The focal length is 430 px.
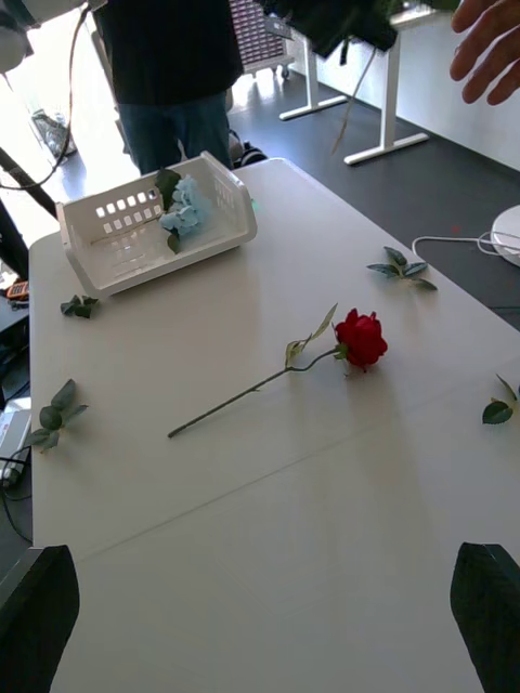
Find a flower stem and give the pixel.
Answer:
(343, 126)

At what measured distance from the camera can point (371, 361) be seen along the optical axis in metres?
0.598

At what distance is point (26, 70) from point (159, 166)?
309.5 cm

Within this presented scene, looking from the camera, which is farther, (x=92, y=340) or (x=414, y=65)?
(x=414, y=65)

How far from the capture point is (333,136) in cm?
312.3

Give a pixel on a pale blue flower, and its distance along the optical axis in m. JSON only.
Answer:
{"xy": [190, 208], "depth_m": 0.915}

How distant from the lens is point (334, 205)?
968 millimetres

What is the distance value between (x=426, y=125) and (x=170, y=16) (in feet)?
7.593

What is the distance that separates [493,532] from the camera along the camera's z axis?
450 mm

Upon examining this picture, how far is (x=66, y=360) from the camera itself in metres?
0.750

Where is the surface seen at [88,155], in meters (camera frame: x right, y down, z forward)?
(-1.510, -1.753, 3.839)

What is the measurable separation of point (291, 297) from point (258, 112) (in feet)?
11.820

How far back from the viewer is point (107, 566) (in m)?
0.489

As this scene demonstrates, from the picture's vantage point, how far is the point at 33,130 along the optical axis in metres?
3.725

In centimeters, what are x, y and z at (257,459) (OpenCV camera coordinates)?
(0.4, 14.6, 55.5)

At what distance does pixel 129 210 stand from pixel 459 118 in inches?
95.79

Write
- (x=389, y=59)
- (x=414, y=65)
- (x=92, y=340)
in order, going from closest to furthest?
(x=92, y=340) → (x=389, y=59) → (x=414, y=65)

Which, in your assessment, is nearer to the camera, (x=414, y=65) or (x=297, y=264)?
(x=297, y=264)

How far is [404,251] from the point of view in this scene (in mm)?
809
